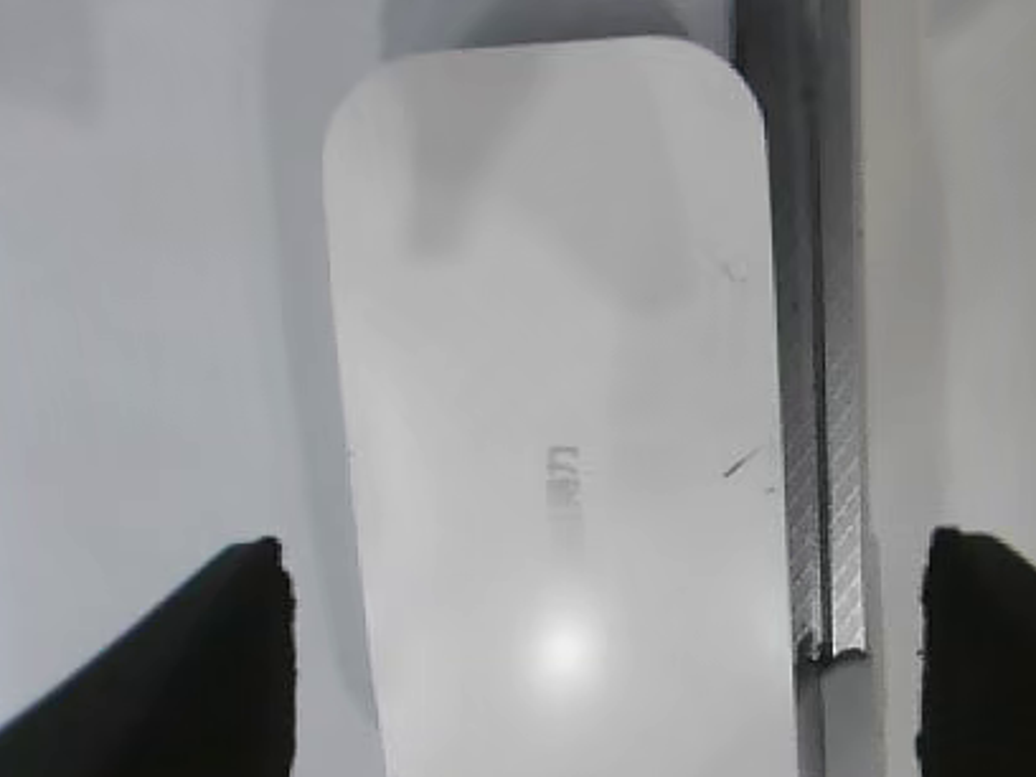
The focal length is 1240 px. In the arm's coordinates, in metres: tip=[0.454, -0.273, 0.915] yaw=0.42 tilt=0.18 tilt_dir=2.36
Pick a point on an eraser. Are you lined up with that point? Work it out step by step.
Eraser: at (559, 481)
Spot straight below the gripper: (618, 436)
Gap right in the picture ≈ -0.009 m
Gap up in the picture ≈ -0.007 m
Picture right, in the arm's axes = (cos(yaw), sin(yaw)) = (cos(0.42), sin(0.42)) = (0.913, 0.408)
Picture up, in the arm's axes = (-sin(yaw), cos(yaw)) = (-0.408, 0.913)
Move = gap right × picture right + gap up × picture up = -0.009 × (0.913, 0.408) + (-0.007) × (-0.408, 0.913) = (-0.005, -0.010) m
New position = tip + move = (0.454, -0.273) + (-0.005, -0.010) = (0.449, -0.283) m
Length of the move = √((-0.005)² + (-0.010)²) = 0.011 m
Lined up (within 0.02 m)? 0.011 < 0.02, so yes
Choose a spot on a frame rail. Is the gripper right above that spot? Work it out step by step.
Frame rail: at (813, 303)
Spot straight below the gripper: (618, 436)
Gap right in the picture ≈ 0.030 m
Gap up in the picture ≈ 0.012 m
Picture right, in the arm's axes = (cos(yaw), sin(yaw)) = (cos(0.42), sin(0.42)) = (0.913, 0.408)
Picture up, in the arm's axes = (-sin(yaw), cos(yaw)) = (-0.408, 0.913)
Move = gap right × picture right + gap up × picture up = 0.030 × (0.913, 0.408) + 0.012 × (-0.408, 0.913) = (0.022, 0.023) m
New position = tip + move = (0.454, -0.273) + (0.022, 0.023) = (0.476, -0.250) m
Length of the move = √(0.022² + 0.023²) = 0.032 m
Lined up (within 0.02 m)? 0.032 ≥ 0.02, so no
